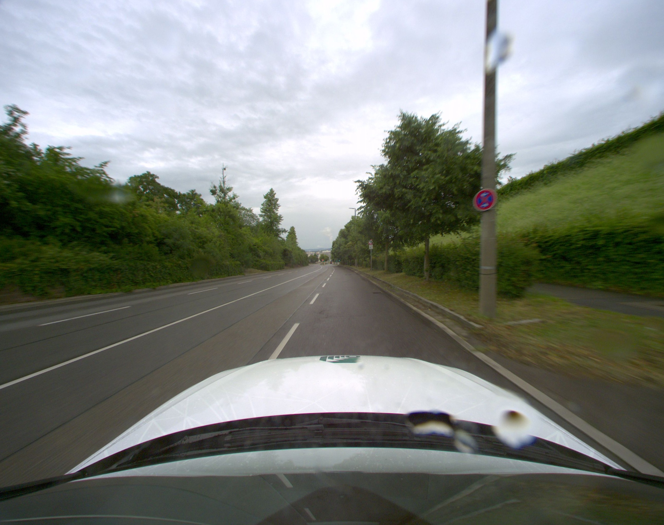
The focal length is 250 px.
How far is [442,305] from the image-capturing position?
6.61 meters

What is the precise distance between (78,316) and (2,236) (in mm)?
6065

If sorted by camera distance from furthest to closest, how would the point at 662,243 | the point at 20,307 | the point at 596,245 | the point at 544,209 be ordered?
the point at 544,209 > the point at 20,307 > the point at 596,245 > the point at 662,243

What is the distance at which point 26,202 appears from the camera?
992 cm

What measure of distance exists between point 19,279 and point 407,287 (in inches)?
575

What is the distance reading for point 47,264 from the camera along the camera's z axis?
32.4 ft

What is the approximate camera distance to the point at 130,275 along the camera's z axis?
529 inches

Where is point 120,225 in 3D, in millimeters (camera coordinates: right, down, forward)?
(-12050, -1948, 13862)

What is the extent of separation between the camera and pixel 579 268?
8.06 metres

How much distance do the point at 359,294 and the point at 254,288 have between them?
22.1 feet

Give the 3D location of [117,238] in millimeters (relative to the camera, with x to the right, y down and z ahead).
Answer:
(-13361, -1337, 15184)

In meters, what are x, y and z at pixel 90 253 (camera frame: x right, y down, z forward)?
(-12.01, -0.34, 12.14)

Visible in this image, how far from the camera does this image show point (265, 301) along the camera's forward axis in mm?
9828

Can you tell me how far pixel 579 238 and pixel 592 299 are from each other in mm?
3188

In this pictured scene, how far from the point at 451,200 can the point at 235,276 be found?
22.5 meters

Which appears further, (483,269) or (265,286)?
(265,286)

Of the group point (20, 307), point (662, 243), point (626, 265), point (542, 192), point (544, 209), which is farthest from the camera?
point (542, 192)

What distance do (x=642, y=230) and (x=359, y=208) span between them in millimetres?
16542

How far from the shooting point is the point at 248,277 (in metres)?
24.6

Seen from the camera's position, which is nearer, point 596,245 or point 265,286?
point 596,245

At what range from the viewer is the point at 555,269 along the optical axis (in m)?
8.94

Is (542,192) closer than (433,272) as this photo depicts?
No

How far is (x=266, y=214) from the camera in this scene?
54961 millimetres
